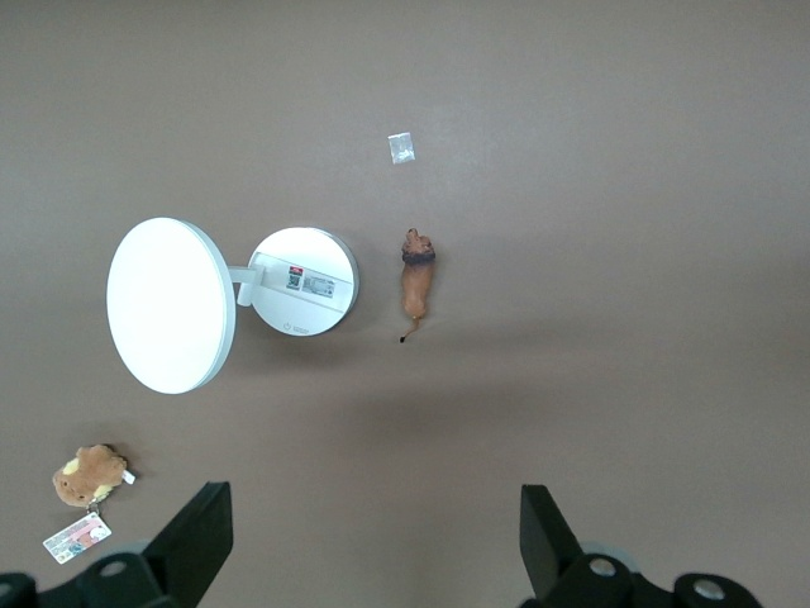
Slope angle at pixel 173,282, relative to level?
21°
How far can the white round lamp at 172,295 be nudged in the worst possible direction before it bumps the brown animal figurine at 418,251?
50 millimetres
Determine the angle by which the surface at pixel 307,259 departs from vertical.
86°
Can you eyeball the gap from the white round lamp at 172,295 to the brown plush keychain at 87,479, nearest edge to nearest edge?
256 millimetres
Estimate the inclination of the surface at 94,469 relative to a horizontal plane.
25°
